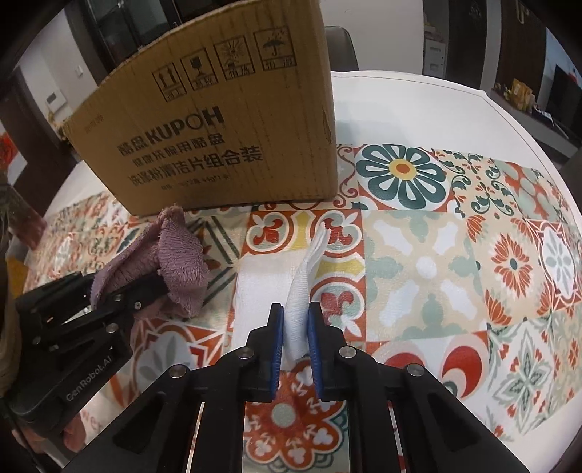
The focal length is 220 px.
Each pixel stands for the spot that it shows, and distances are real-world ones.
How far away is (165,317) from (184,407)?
11.9 cm

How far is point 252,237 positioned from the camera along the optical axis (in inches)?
6.75

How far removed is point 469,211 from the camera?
0.15 m

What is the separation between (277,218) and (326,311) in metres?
0.08

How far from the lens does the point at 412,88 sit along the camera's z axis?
27.7 cm

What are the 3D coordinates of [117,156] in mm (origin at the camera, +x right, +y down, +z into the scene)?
(-149, -79, 133)

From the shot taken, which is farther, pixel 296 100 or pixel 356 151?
pixel 356 151

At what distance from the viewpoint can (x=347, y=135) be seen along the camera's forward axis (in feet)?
0.72

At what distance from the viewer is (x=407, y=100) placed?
0.835 ft

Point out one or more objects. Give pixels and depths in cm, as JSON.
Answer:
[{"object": "round white table", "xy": [418, 102], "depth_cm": 24.8}, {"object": "white cloth", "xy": [302, 284], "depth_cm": 12.6}, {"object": "patterned tile-print mat", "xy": [455, 247], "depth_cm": 13.6}, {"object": "box", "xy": [226, 120], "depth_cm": 11.2}]

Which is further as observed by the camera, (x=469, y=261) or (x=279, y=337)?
(x=469, y=261)

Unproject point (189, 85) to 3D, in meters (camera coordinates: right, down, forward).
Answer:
(-0.058, -0.092, 0.089)

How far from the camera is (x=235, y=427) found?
0.148 ft

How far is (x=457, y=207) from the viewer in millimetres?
152

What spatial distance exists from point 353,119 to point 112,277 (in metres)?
0.29

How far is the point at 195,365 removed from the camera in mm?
130

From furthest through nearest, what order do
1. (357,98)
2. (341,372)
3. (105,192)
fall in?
(105,192) > (357,98) > (341,372)

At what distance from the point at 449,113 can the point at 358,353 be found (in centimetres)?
35.5
